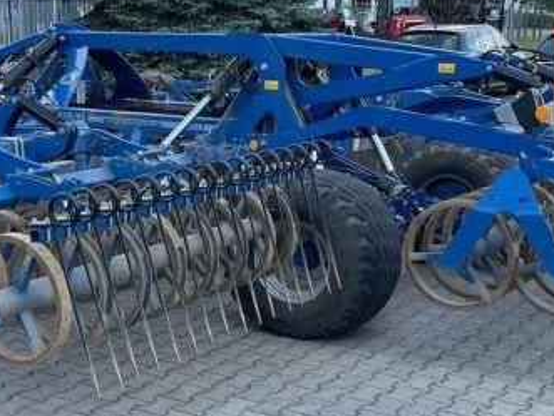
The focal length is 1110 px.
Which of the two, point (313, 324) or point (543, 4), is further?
point (543, 4)

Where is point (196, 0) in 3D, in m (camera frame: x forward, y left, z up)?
(13.77, 1.00, 2.54)

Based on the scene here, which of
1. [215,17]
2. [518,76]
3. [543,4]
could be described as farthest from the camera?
[543,4]

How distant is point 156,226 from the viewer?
5.08 meters

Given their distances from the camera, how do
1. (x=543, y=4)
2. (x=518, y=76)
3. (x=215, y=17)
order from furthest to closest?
1. (x=543, y=4)
2. (x=215, y=17)
3. (x=518, y=76)

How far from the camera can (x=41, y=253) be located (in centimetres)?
432

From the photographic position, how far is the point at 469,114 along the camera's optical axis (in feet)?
21.9

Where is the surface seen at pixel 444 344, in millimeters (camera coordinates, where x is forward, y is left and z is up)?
(5971, -880, -731)

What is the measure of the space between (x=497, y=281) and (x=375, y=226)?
66 centimetres

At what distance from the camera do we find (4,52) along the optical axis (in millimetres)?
6975

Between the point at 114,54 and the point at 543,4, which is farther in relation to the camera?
the point at 543,4

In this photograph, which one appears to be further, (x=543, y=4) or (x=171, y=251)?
(x=543, y=4)

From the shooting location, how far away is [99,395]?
4961mm

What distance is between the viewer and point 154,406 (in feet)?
16.0

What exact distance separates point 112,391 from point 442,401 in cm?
151

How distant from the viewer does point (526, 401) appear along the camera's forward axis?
16.9 feet

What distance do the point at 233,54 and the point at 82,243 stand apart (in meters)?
2.13

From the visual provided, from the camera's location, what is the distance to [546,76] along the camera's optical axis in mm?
7160

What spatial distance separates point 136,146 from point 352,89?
1.22 meters

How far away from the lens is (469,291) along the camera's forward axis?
5.65 m

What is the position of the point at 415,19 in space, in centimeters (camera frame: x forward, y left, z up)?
(2259, -269, 370)

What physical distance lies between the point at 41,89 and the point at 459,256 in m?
2.81

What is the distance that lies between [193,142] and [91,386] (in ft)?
5.62
